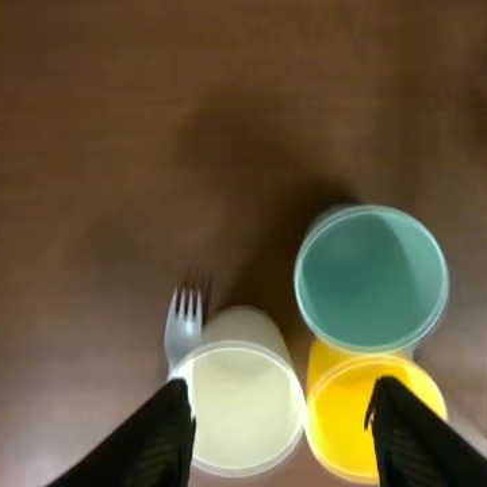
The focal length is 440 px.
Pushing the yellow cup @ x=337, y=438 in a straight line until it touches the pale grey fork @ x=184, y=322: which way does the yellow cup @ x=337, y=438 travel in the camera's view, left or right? Left
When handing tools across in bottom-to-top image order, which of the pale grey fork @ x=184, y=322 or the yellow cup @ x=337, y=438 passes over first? The yellow cup
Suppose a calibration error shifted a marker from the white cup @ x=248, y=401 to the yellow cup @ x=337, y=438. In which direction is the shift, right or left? Right
